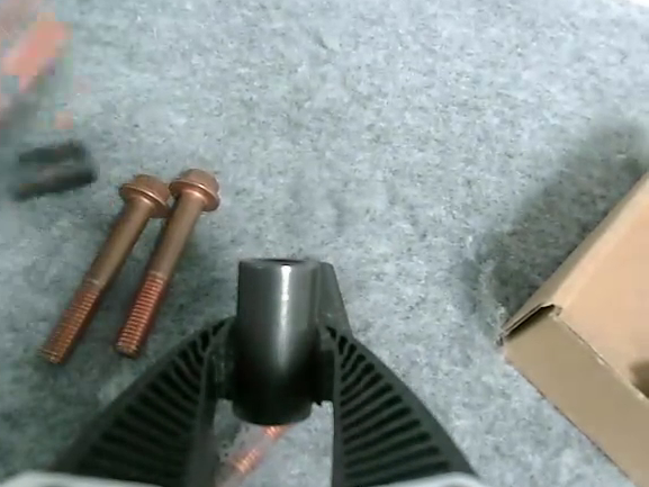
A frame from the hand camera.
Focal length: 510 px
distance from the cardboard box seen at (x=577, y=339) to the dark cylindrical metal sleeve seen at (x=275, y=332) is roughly 4.0 inches
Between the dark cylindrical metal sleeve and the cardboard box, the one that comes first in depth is the dark cylindrical metal sleeve.
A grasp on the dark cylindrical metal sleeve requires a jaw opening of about 0.8 inches.
